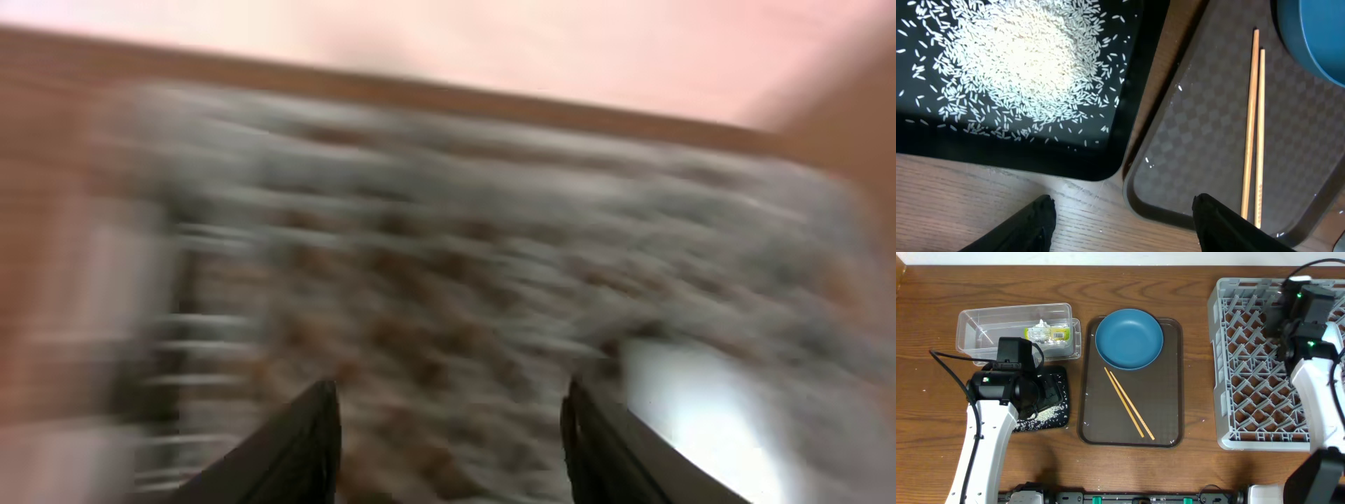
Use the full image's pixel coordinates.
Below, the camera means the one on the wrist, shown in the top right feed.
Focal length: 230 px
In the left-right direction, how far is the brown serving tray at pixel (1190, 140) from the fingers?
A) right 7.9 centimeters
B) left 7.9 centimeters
A

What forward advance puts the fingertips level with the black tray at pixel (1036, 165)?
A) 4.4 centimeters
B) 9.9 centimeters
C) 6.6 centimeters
B

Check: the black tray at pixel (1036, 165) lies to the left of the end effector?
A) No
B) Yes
B

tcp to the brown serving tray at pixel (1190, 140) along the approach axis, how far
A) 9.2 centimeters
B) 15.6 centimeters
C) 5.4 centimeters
B

